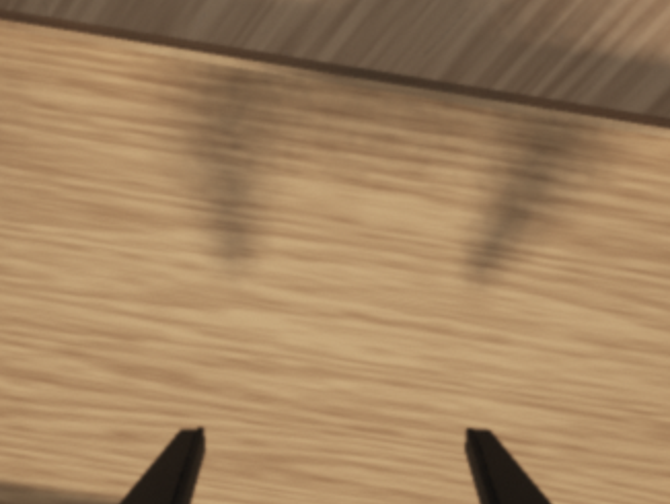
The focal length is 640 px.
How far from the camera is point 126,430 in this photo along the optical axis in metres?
0.218

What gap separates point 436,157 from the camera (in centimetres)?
17.8

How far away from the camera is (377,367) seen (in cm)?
20.5

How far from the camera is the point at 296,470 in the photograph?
222mm

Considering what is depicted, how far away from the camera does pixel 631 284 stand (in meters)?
0.191

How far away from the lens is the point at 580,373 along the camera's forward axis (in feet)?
0.667

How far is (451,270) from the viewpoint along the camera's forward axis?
19.1 centimetres

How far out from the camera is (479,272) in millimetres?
191

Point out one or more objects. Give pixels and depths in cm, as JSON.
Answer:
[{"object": "tray", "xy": [327, 309], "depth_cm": 19.8}]
